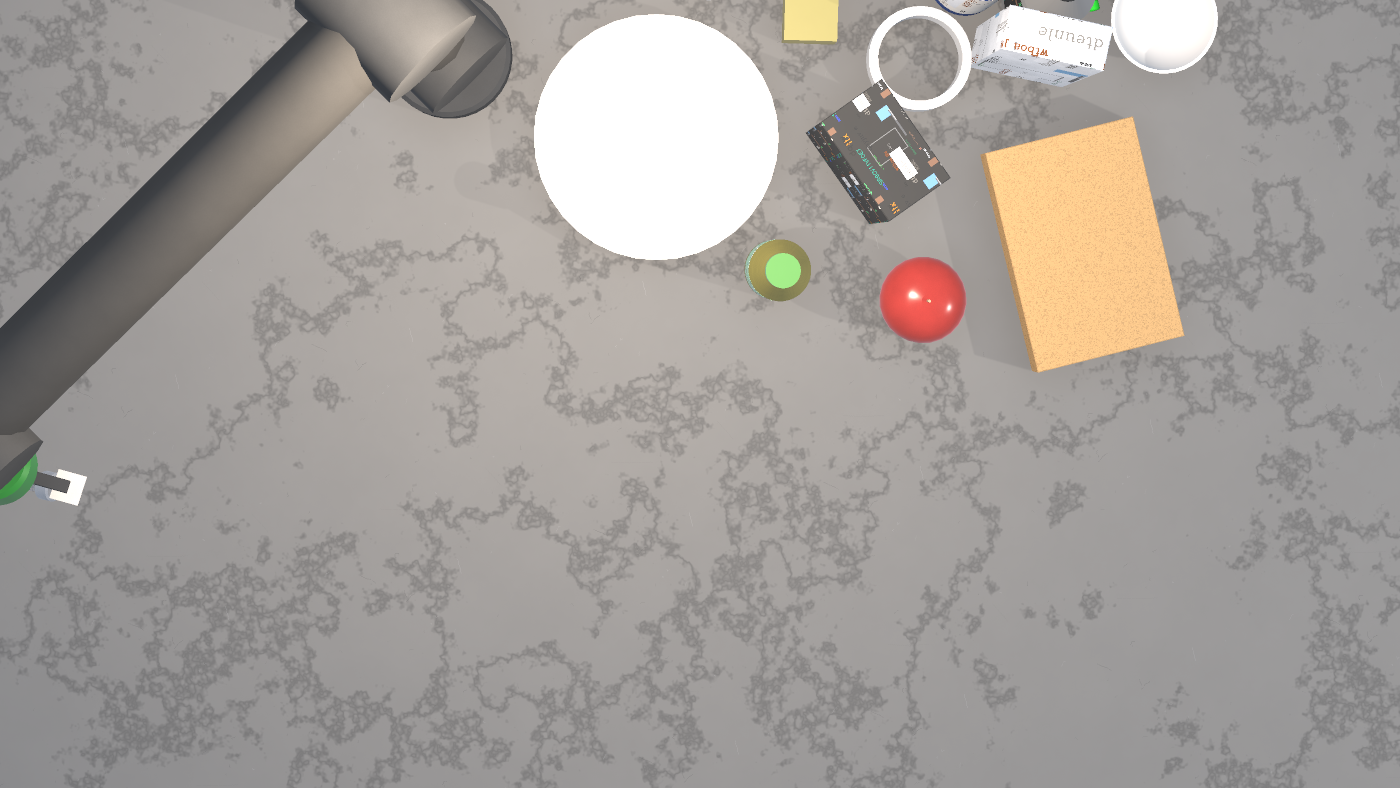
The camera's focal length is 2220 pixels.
The range from the camera to the spot at [341, 466] is 2.0 m.
In this image, the depth of the plate at [656, 137] is roughly 2.0 m.
In camera coordinates, the box at [878, 154] has a depth of 1.9 m.
The straight-line distance between the box at [878, 154] and the spot at [5, 407] is 0.7 m.
Looking through the camera, the spot at [127, 447] is about 2.0 m away.
Measured from the camera, the spot at [763, 160] is 2.0 m away.
The actual distance between the spot at [998, 633] and the plate at [656, 137] is close to 0.6 m.
The 3D distance between the spot at [127, 447] and the spot at [65, 543] comes to 0.1 m.
